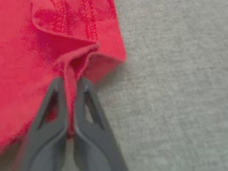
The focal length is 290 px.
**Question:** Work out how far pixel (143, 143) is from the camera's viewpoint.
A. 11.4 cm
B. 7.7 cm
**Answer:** A

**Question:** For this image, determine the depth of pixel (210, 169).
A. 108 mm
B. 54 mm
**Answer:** A

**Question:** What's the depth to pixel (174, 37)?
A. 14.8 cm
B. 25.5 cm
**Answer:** A

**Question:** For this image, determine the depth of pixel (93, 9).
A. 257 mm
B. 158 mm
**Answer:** B

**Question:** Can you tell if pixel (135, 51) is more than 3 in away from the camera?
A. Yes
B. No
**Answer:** A

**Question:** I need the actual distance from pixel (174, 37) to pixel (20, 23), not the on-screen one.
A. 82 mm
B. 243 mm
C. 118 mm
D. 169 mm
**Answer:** A

